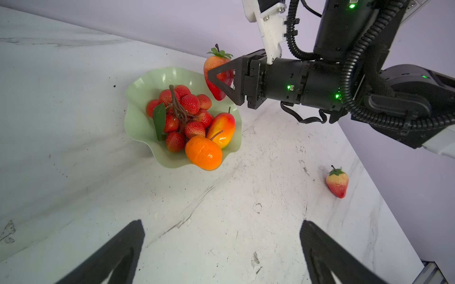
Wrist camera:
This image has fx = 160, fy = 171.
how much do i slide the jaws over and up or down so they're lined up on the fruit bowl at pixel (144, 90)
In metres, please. The offset is 0.15 metres left and 0.03 metres up.
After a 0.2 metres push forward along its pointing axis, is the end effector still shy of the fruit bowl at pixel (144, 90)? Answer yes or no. yes
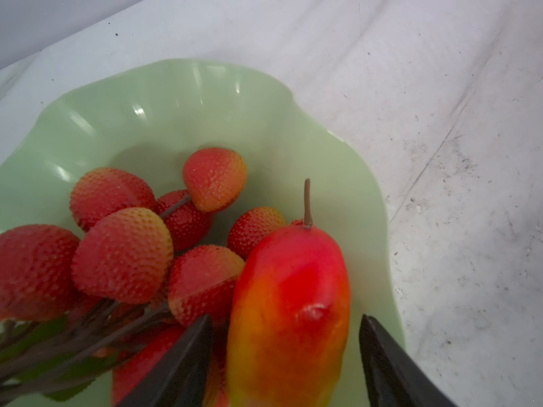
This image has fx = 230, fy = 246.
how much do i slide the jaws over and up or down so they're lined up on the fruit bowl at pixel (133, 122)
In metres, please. The offset is 0.09 metres left and 0.06 metres up.
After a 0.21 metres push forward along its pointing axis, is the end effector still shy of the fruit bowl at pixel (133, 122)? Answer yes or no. no
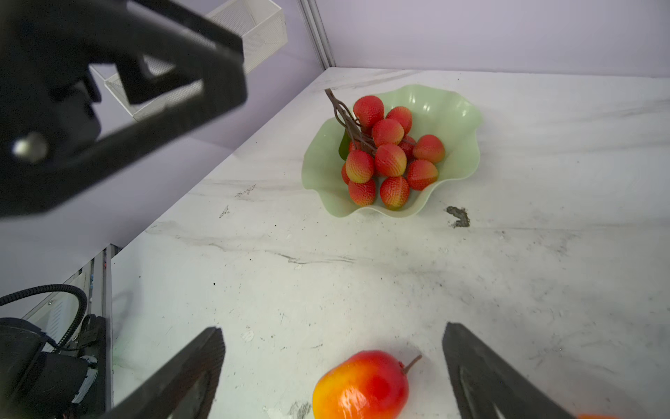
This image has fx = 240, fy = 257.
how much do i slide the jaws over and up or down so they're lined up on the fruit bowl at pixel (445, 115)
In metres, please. The offset is 0.15 metres right and 0.04 metres up.
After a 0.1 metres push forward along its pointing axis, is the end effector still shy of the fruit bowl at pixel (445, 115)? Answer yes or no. yes
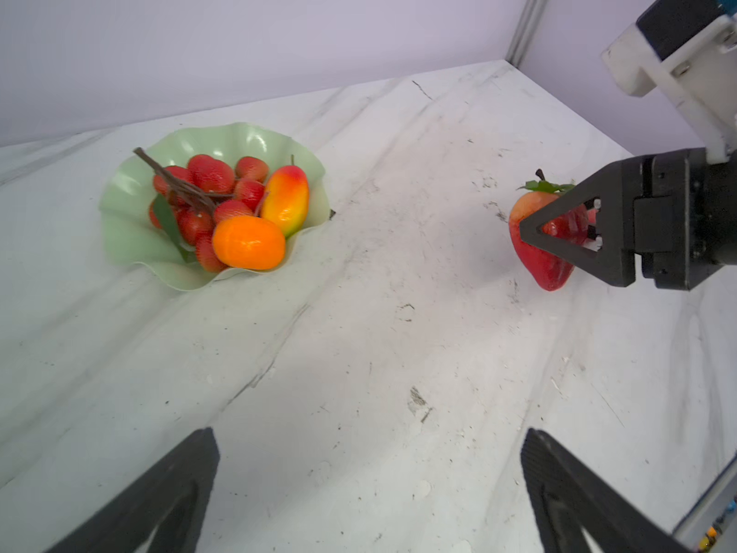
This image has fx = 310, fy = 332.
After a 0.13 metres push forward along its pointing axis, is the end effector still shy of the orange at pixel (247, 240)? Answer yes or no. yes
